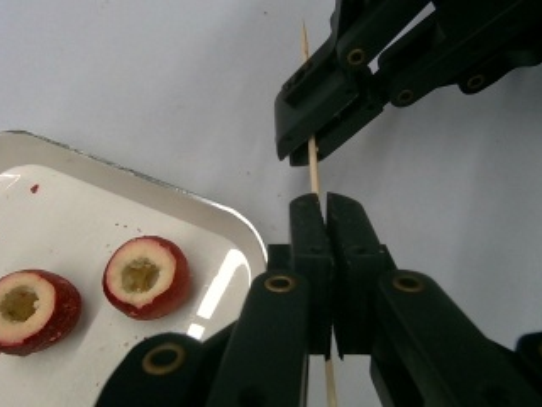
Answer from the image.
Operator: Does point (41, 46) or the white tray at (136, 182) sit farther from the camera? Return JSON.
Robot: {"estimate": "point (41, 46)"}
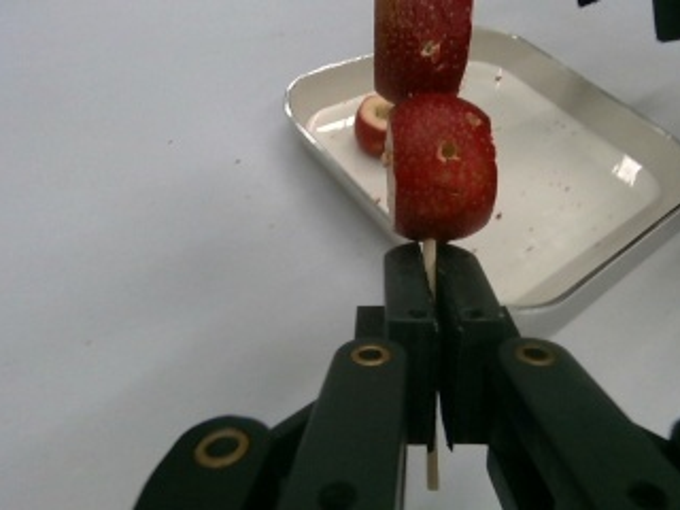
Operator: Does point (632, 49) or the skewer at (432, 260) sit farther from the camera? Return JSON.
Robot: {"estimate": "point (632, 49)"}
